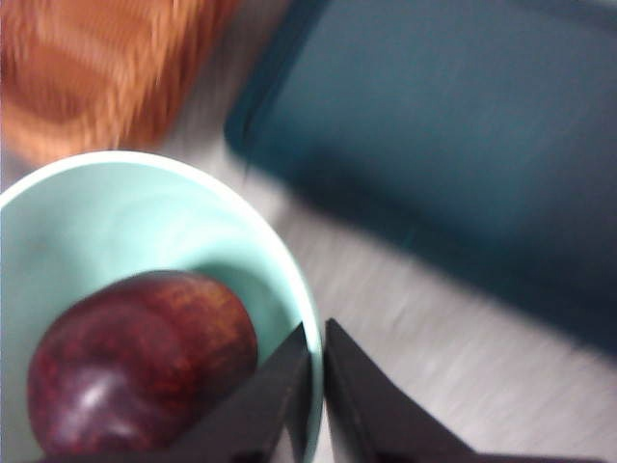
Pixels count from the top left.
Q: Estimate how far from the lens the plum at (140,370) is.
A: 0.112 m.
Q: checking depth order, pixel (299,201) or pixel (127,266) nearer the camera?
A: Pixel (127,266).
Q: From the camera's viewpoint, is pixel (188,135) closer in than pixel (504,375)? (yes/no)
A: No.
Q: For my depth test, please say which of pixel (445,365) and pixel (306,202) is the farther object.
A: Pixel (306,202).
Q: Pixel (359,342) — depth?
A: 0.221 m.
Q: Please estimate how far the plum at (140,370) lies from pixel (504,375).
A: 0.163 m.
